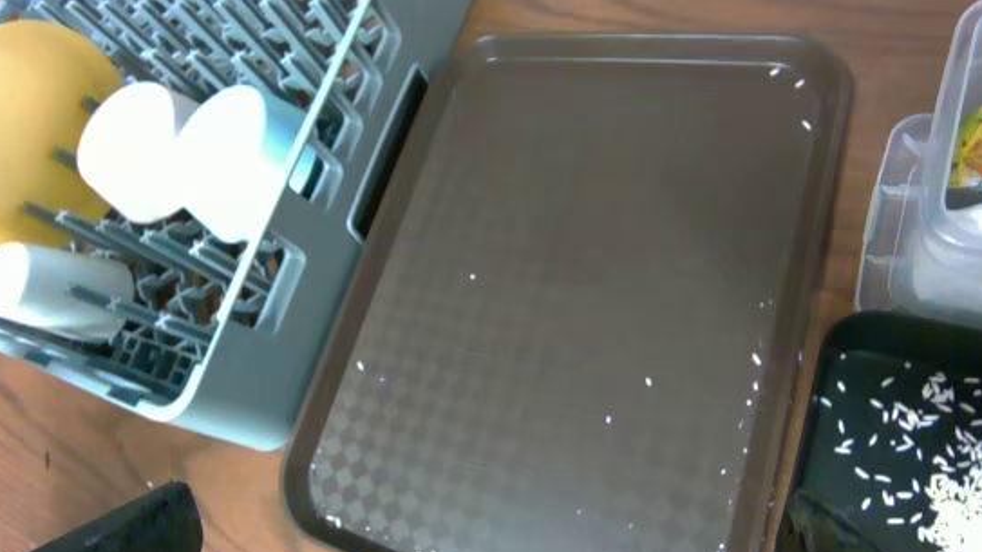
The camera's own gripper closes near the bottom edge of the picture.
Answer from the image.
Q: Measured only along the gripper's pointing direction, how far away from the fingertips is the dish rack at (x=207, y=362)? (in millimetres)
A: around 236 millimetres
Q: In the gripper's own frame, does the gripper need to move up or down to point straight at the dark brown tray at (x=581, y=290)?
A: down
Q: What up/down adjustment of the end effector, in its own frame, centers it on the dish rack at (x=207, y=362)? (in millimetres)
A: down by 97 millimetres
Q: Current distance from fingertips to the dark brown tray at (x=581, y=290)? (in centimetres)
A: around 30.6 centimetres
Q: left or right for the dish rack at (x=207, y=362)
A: left
